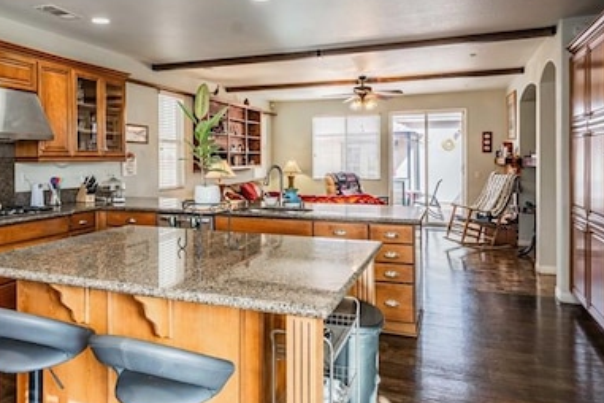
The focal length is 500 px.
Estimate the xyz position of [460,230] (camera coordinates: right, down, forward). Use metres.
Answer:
(2.67, 0.47, 9.08)

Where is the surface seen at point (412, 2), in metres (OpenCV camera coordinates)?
(0.88, -1.61, 4.06)

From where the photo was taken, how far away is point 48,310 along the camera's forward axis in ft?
7.45

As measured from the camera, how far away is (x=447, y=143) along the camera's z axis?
994cm

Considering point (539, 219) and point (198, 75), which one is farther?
point (198, 75)

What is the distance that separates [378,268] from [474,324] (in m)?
0.93

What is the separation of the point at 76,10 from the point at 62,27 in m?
0.70

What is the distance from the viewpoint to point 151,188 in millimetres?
6411

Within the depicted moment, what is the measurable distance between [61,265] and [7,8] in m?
3.01

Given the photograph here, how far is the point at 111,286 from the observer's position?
69.3 inches

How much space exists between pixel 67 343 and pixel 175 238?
1033 millimetres

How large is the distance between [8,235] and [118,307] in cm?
204

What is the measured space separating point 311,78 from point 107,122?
3.71 m

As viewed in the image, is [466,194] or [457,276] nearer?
[457,276]

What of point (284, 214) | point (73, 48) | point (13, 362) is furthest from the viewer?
point (73, 48)

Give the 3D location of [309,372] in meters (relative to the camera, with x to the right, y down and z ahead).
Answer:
(0.02, 0.54, 1.65)

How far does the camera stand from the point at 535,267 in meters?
6.31

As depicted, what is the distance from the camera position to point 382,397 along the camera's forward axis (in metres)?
2.97

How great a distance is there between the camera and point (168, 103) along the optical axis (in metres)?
6.84

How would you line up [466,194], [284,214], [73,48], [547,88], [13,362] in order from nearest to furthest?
[13,362] < [284,214] < [73,48] < [547,88] < [466,194]

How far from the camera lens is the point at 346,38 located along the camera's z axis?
5.25 m

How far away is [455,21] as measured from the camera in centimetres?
466

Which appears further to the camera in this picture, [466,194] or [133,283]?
[466,194]
